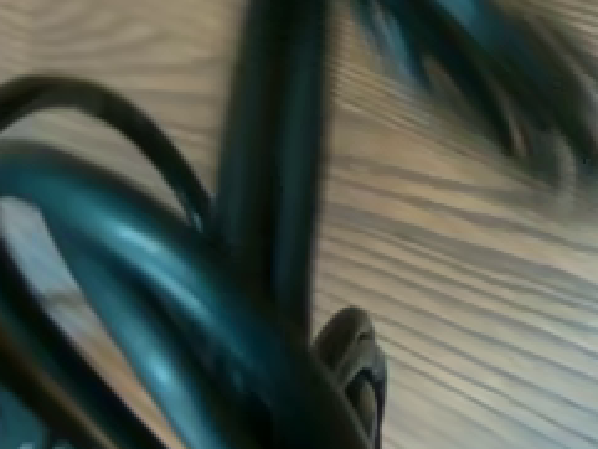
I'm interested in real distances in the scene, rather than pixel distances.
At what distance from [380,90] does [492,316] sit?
10.8cm

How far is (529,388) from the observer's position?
294mm

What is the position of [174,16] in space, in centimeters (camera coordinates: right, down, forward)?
(-6.5, -11.0, 42.5)

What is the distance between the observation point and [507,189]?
307 mm

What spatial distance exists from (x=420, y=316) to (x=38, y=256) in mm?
256

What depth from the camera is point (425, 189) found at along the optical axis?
32.8cm

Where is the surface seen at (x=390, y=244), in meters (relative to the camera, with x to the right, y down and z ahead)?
(0.039, 0.008, 0.335)

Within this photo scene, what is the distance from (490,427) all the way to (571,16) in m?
0.159

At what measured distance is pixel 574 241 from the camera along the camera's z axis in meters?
0.289

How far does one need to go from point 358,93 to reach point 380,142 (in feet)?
0.084

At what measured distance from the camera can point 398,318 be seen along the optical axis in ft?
1.078

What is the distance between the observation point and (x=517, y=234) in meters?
0.302

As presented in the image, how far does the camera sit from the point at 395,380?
0.326m

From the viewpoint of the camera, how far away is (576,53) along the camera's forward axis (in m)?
0.295

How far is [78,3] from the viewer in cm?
47.6

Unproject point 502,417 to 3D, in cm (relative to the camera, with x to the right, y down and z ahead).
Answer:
(7.6, 7.2, 29.9)
